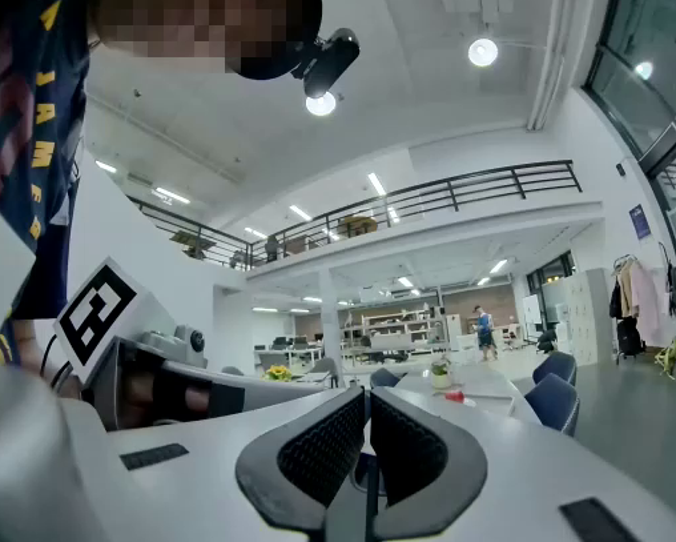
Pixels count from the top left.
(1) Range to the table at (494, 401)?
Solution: I'd estimate 0.57 m.
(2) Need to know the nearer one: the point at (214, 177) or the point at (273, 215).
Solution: The point at (214, 177) is nearer.
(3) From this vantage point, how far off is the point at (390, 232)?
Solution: Somewhere near 3.38 m.
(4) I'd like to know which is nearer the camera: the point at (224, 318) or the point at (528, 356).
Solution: The closer one is the point at (528, 356).
